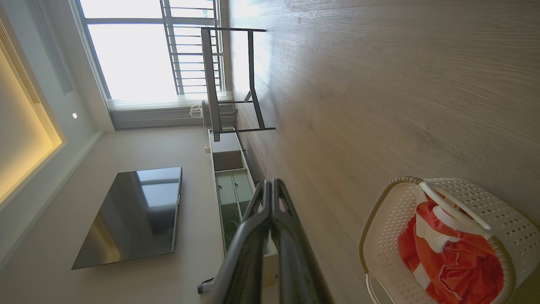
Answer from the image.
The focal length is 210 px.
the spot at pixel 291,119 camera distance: 123.9cm
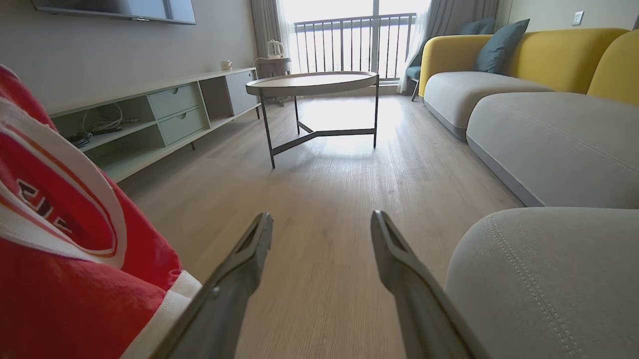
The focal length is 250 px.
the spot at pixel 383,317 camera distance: 60.9cm
